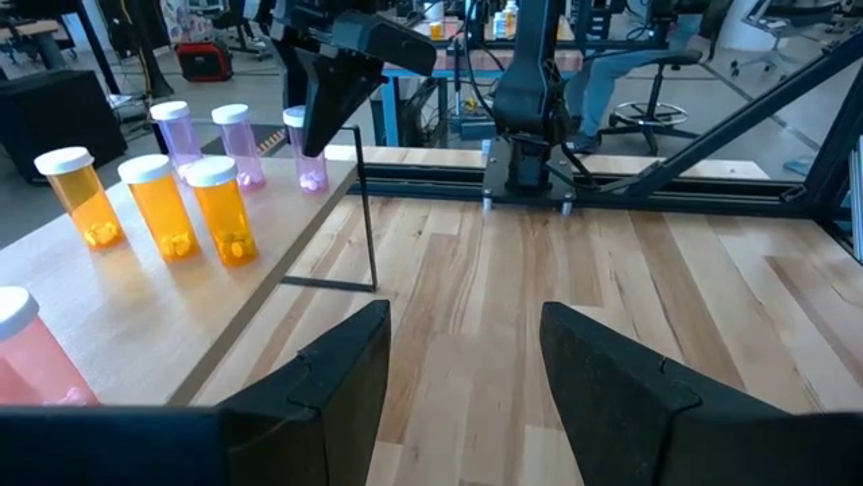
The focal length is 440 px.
Quick one: lateral offset from the jaws to the pink white-capped medicine bottle near (232,114)? Answer: left: 162 mm
Quick one: lateral offset from the jaws to the white cap near (61,161)? Answer: left: 234 mm
Along the direction of approach, how far does the white cap near (61,161) lie ahead of the tips? Answer: roughly 163 mm
How far does the hand have to reach forward to get level with the pink white-capped medicine bottle near (232,114)? Answer: roughly 241 mm
Camera frame question: should the TCP go up or down to point at the pink white-capped medicine bottle near (232,114)? Answer: up
